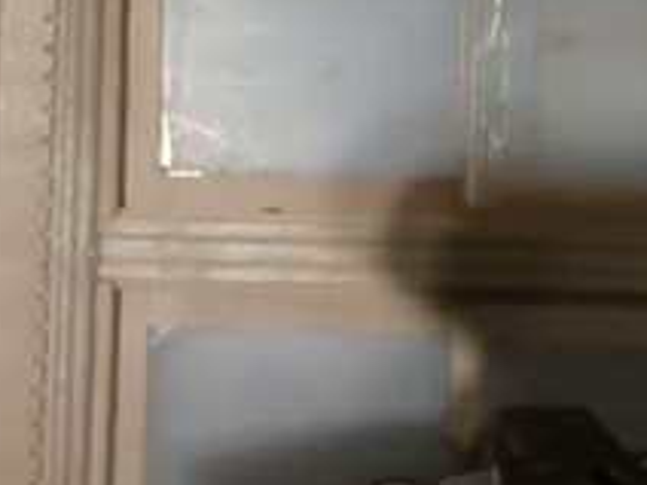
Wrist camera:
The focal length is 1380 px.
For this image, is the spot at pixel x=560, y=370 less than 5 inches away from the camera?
No
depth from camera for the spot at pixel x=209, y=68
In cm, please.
21.9 centimetres
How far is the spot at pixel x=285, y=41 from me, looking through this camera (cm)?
22.1 centimetres
